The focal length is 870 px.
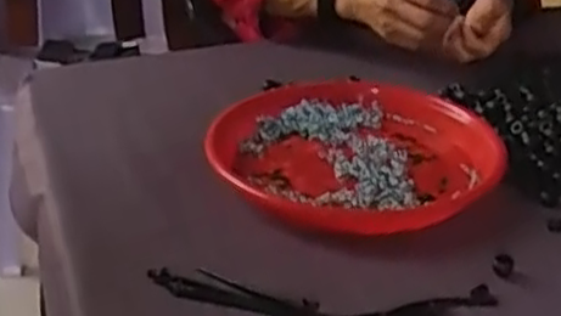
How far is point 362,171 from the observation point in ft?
2.464

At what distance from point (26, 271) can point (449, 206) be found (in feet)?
3.426

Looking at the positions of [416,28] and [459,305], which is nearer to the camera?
[459,305]

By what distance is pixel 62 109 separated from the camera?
966 mm

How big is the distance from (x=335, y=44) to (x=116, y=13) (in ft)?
3.085

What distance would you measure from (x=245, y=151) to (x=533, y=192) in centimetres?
24.9

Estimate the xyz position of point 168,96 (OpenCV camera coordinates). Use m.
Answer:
(-0.129, -0.071, 1.000)

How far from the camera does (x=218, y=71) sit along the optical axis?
1.015 m

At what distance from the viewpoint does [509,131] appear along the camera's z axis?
2.593ft

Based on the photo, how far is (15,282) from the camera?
5.093 feet

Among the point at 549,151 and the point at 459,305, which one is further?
the point at 549,151

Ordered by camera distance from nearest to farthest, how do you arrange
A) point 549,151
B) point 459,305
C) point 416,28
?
1. point 459,305
2. point 549,151
3. point 416,28

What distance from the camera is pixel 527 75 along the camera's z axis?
90.6 centimetres

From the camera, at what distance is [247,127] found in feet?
2.639

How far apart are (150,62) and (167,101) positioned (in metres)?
0.067

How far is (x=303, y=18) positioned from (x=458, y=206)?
410mm

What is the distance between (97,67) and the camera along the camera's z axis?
1.025m

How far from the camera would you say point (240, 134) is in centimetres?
79.1

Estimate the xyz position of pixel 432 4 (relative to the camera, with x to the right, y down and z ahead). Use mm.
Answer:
(154, -156, 881)

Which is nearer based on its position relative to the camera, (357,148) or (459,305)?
(459,305)

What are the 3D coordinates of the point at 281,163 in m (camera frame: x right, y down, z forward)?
(0.001, 0.004, 0.770)

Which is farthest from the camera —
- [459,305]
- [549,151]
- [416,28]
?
[416,28]
